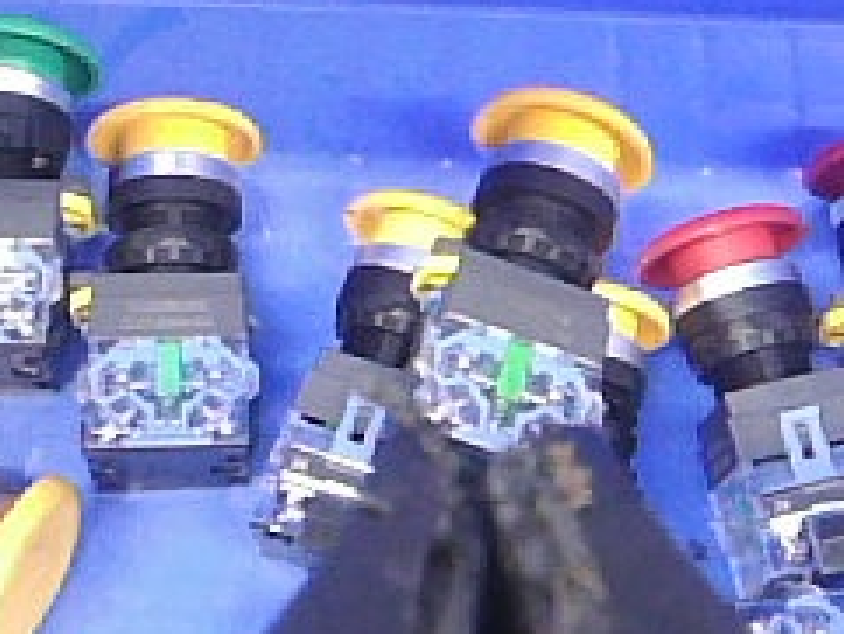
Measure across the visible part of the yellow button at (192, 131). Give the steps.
Actual span ≈ 3.6 cm
Endpoints: (89, 131), (257, 131)
Apparent span = 257 − 89 = 168 px
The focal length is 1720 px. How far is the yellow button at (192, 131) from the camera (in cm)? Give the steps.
Depth = focal length × actual span / apparent span = 1720 × 3.6 / 168 = 36.9 cm
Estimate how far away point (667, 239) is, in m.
0.366
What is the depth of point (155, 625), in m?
0.349
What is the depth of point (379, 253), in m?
0.360
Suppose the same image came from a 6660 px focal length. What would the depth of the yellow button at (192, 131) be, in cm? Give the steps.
Depth = focal length × actual span / apparent span = 6660 × 3.6 / 168 = 142.7 cm
